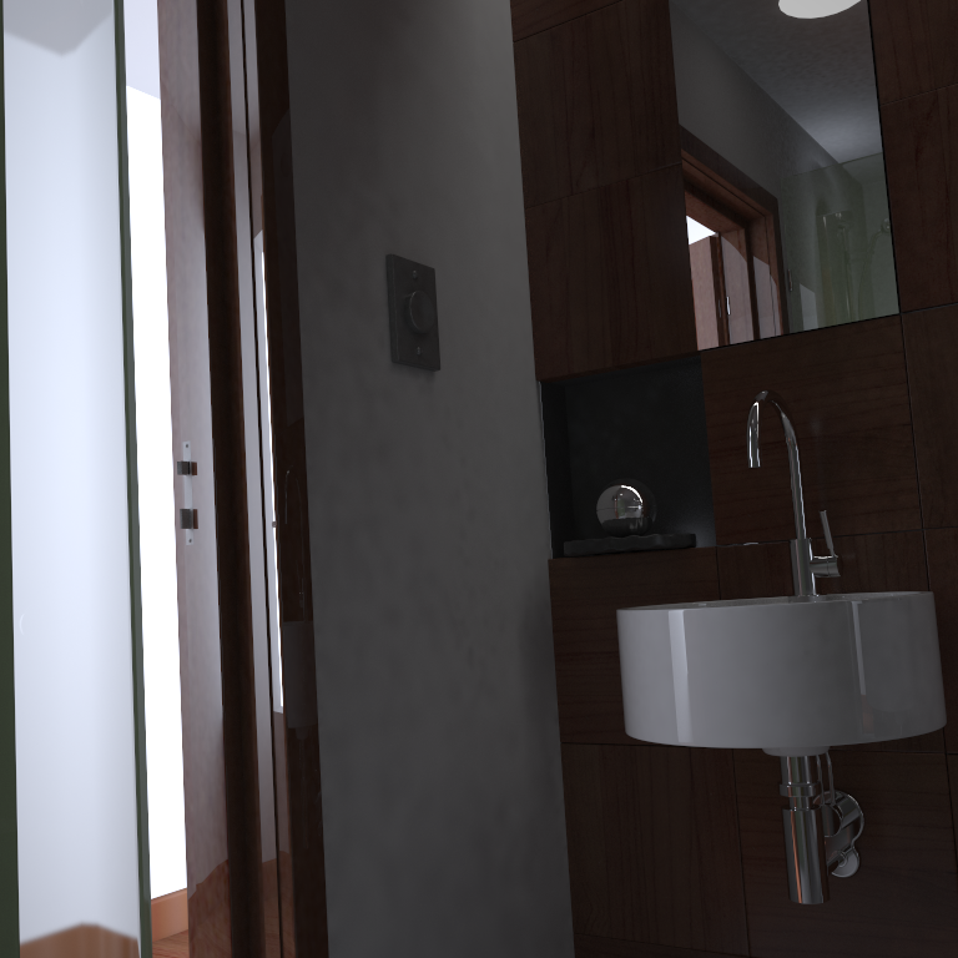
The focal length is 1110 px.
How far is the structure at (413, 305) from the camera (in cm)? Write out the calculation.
Endpoints: (410, 260), (416, 367)
Real span ≈ 16.3 cm
Apparent span = √((416 - 410)² + (367 - 260)²) = 107 px
Distance = focal length · real span / apparent span = 1110 · 16.3 / 107 = 169.1 cm
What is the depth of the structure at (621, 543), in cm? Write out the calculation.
Endpoints: (563, 548), (695, 538)
Real span ≈ 22.3 cm
Apparent span = √((695 - 563)² + (548 - 538)²) = 132 px
Distance = focal length · real span / apparent span = 1110 · 22.3 / 132 = 187.5 cm
